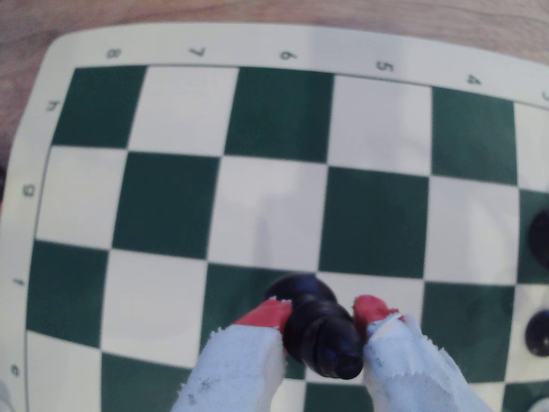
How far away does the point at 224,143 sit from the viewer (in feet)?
0.550

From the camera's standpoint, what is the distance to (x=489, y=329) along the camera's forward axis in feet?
0.486

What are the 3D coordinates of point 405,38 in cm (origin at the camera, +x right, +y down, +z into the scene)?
(5.2, -6.9, 17.6)

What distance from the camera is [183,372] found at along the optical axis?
0.150m

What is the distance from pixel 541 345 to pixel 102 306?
160 mm

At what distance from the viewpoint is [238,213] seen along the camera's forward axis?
16.2 centimetres

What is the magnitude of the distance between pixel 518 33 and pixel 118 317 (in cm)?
20.6

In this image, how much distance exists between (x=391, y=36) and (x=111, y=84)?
0.381ft

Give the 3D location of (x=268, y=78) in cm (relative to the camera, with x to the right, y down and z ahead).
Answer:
(-0.3, -4.9, 17.3)

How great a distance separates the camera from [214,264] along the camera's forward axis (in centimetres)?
15.8

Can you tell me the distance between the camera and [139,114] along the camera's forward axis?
172 millimetres

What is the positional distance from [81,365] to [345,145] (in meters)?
0.128

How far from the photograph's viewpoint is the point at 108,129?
17.2 centimetres

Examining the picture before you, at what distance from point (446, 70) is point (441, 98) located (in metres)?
0.014

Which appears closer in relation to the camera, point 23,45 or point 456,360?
point 456,360

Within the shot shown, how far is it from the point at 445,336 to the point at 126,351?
112 millimetres

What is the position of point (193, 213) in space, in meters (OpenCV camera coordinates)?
(-0.028, 0.003, 0.162)

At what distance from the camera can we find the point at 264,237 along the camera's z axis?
16.0 centimetres

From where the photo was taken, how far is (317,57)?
0.175 meters
